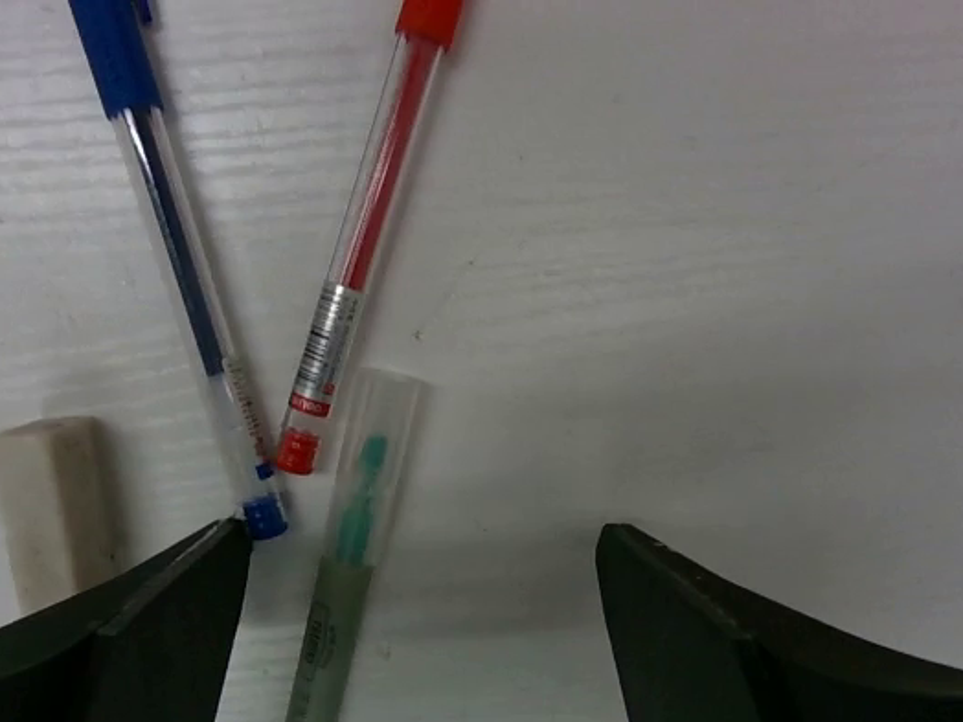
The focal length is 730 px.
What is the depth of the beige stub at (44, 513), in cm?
13.5
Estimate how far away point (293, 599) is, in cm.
15.3
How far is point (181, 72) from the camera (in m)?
0.133
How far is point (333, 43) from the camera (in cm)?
13.2
